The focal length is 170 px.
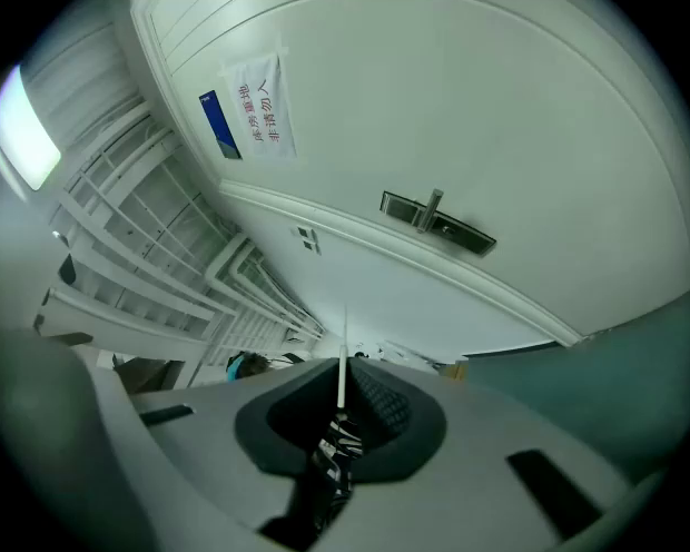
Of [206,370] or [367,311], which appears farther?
[206,370]

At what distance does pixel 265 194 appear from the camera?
0.695 metres

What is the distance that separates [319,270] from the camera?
49.68 inches

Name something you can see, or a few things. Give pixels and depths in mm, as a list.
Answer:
- thin silver key (342, 360): 102 mm

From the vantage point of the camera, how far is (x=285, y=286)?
2668 mm

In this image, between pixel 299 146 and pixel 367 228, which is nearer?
pixel 299 146

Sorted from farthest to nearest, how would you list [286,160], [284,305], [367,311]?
[284,305]
[367,311]
[286,160]

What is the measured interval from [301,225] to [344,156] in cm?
47.7

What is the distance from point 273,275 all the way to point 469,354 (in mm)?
2625

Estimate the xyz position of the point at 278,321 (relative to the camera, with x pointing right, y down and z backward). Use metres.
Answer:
(-1.205, 0.820, -2.878)

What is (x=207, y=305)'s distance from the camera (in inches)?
57.84

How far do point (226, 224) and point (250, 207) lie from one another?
737 mm

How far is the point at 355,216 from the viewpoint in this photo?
1.887 feet

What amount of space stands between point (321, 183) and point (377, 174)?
204 mm

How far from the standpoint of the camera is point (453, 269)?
1.714 ft

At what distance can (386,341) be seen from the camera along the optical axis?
2.363 meters

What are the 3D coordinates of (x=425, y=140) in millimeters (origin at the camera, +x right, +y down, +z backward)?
(166, -279, -272)

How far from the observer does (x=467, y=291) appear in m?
0.544
